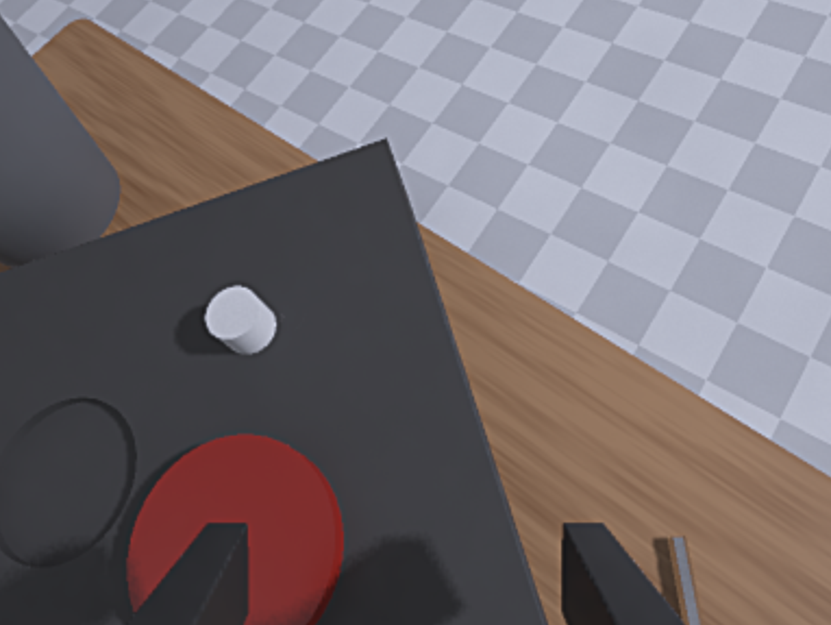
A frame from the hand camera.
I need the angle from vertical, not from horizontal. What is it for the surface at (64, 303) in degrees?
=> 90
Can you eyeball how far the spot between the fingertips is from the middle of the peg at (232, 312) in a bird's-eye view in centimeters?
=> 7.8
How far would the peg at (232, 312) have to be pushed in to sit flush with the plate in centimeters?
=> 1.2
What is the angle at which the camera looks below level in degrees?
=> 65
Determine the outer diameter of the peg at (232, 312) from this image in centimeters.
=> 1.4
